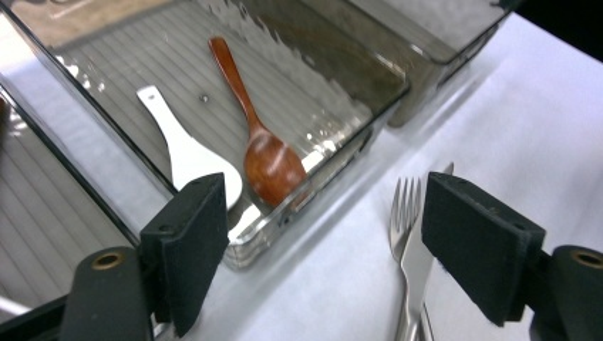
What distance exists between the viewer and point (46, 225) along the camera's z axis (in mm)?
198

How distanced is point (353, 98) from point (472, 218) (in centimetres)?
18.5

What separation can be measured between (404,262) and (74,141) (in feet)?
0.839

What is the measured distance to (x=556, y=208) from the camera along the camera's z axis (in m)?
0.261

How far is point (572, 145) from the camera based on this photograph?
11.69 inches

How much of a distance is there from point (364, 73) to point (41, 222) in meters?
0.238

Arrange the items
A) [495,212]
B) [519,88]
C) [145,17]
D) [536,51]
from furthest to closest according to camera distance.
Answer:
[536,51] → [519,88] → [145,17] → [495,212]

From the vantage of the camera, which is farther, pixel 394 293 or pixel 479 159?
pixel 479 159

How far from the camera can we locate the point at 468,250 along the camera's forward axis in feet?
0.259

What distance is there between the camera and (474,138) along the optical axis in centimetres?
28.4

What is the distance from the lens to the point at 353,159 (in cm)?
22.6

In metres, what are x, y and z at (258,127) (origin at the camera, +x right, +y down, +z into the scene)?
(-0.033, -0.034, 0.237)

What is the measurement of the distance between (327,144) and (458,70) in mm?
157

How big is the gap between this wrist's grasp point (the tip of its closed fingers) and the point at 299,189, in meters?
0.042

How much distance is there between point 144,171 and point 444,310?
0.760 ft

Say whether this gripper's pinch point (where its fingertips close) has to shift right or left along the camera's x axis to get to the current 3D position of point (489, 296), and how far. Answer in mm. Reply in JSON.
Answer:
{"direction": "right", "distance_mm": 35}

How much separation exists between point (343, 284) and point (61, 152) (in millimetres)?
219

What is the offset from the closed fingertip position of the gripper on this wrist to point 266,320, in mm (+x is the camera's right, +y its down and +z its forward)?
(-31, 86, 78)

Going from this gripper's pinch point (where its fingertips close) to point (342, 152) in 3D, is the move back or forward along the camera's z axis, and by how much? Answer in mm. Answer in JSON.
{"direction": "forward", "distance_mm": 61}

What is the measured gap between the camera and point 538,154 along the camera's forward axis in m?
0.286

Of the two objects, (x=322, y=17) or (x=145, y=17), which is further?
(x=145, y=17)

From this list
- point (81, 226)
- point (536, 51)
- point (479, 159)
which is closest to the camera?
point (81, 226)

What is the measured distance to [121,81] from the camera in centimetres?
25.9

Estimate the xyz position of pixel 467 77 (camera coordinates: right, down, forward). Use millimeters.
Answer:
(174, -98, 321)

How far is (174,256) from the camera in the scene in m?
0.065

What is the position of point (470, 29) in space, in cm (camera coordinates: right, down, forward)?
(17.4, -14.6, 31.6)

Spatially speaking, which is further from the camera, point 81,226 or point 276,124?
point 276,124
